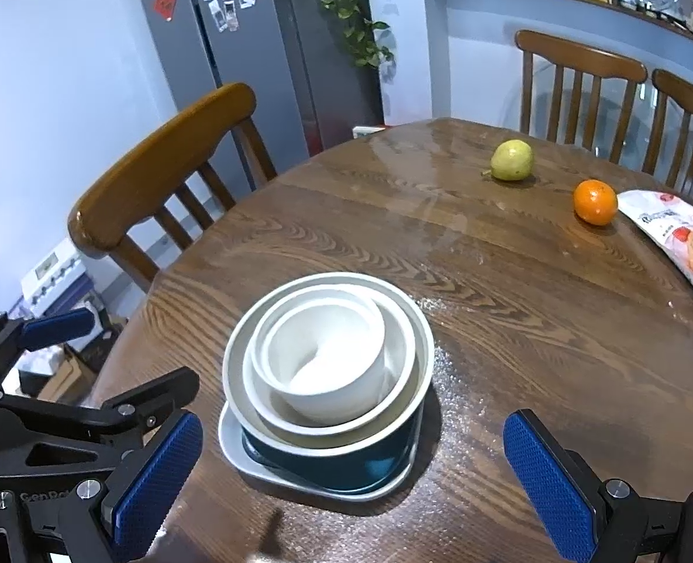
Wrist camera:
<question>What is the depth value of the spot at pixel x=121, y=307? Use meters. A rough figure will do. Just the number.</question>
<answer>1.56</answer>
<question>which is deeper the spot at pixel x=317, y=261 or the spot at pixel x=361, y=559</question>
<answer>spot at pixel x=317, y=261</answer>
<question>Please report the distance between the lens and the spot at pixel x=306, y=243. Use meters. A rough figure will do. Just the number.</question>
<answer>0.42</answer>
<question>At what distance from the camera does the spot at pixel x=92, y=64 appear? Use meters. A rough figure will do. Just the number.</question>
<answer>1.09</answer>
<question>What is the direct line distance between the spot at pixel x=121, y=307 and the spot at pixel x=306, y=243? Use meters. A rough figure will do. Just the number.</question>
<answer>1.58</answer>
